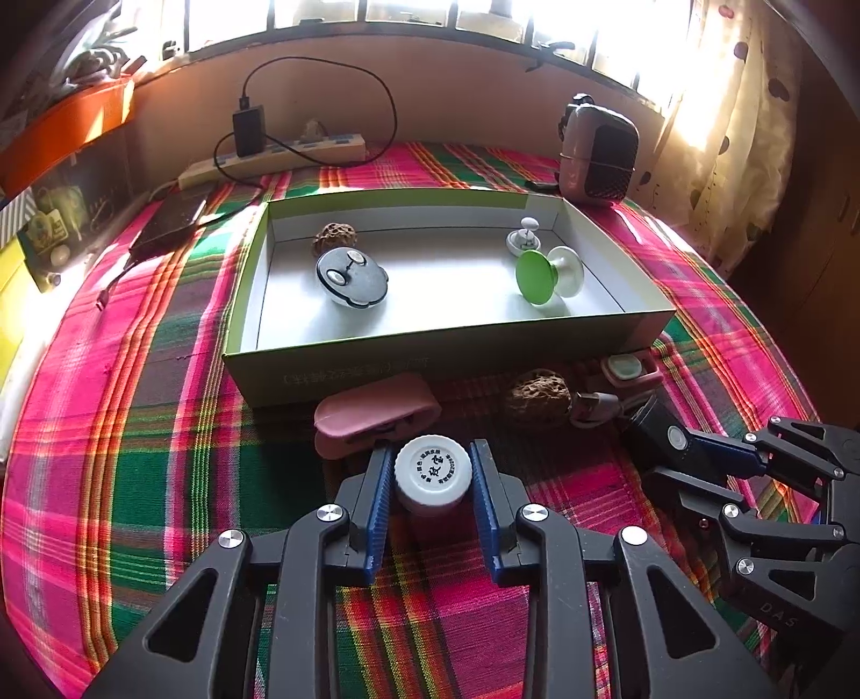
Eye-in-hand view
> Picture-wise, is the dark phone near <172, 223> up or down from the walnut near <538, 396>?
up
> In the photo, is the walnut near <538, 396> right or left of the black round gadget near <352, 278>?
right
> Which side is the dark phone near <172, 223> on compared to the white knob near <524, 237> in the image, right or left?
left
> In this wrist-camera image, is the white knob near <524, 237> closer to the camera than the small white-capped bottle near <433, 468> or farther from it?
farther
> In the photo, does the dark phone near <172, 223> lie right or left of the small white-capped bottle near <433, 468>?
left
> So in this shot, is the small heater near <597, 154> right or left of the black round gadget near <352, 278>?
right
